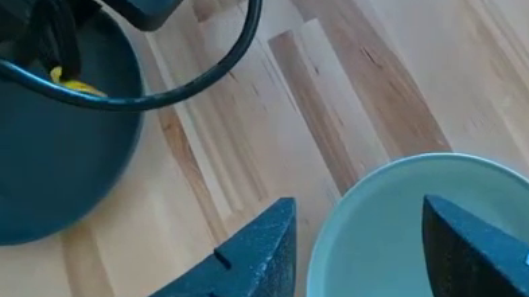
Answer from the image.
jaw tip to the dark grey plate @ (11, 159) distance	0.343 meters
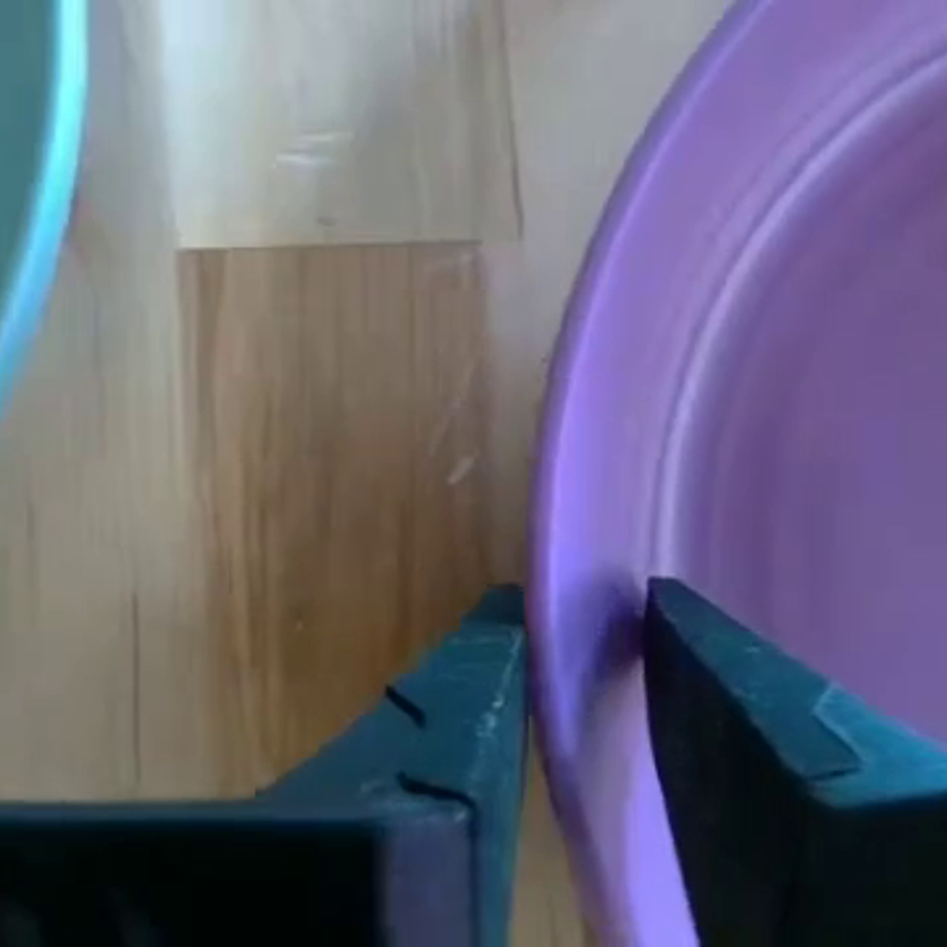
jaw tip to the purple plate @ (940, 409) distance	0.058 meters
